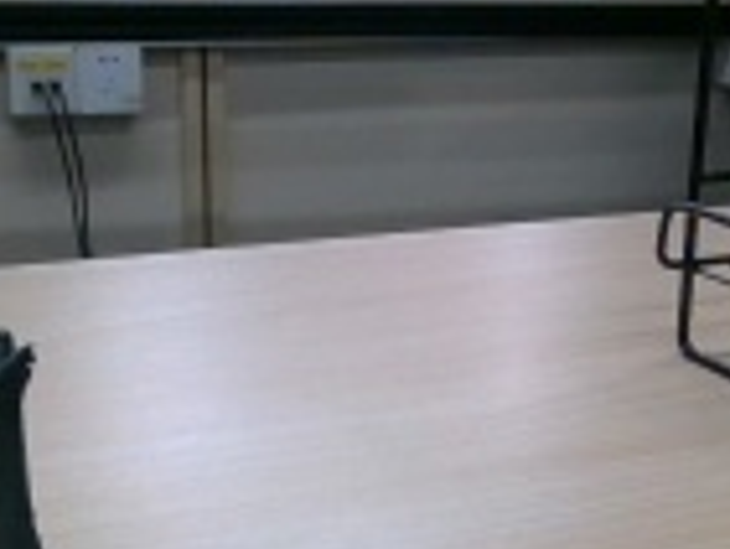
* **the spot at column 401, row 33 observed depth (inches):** 56
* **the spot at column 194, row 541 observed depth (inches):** 11
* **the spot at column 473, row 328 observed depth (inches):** 17
